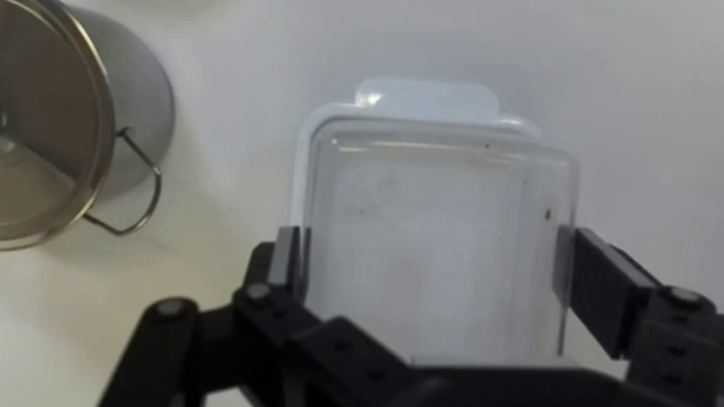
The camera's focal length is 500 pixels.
Tell me the distance between point (680, 65) and the whitish lid at (427, 98). Report lengths in cm. Answer: Straight line: 11.3 cm.
whether the whitish lid at (427, 98) is farther from the viewer than point (113, 390) Answer: yes
Which object has the greater depth, point (172, 291) or point (218, 345)? Answer: Point (172, 291) is further.
What distance separates point (293, 29) from point (113, 390)? Report lengths in cm. Answer: Straight line: 18.8 cm.
Check whether the distance from the camera to point (619, 162) is below 10 cm. Answer: no
For this image, determine the depth of point (172, 219). Report lengths in cm. Answer: 25.5 cm, roughly.
